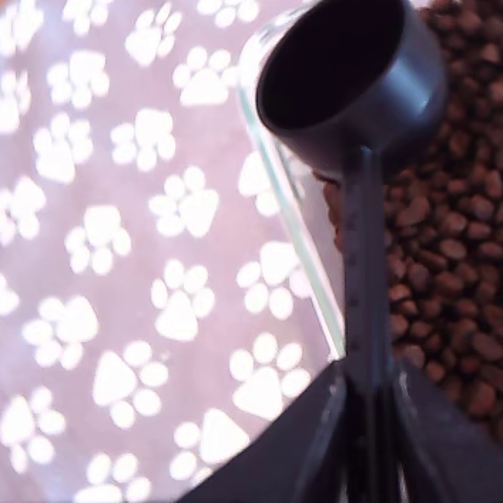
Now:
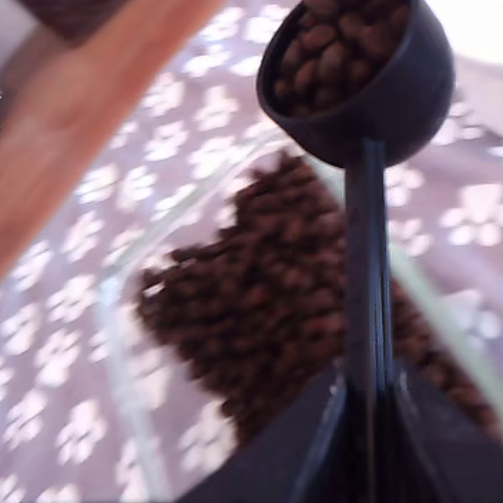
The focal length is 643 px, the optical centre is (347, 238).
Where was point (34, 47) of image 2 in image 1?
out of view
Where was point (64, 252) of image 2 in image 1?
[68, 19]
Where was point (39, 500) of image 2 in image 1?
[47, 308]
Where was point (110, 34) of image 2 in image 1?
out of view
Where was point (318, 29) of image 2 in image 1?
out of view
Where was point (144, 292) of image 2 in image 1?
hidden
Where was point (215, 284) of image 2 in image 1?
hidden
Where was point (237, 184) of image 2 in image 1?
out of view
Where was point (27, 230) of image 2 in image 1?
out of view
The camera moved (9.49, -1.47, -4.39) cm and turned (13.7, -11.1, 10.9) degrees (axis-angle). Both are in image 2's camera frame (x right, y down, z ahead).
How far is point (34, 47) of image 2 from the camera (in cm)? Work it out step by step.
In image 1: out of view, so can't triangulate
Depth: about 60.5 cm
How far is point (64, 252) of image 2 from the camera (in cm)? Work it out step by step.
In image 1: (68, 19)
Lens distortion: small
Corrected for the turn = (68, 19) rotated by (-13.7, 11.1, -10.9) degrees = (196, 227)
Shift in x = 196 - 64 = 132 px
Pixels from centre = 196 - 347 = -151 px
Depth = (focal length * move right - pixels from centre * move ahead) / shift = (643 * 9.49 - (-151) * (-4.39)) / 132 = (6102.07 - 662.89) / 132 = 5439.18 / 132 = 41.2 cm
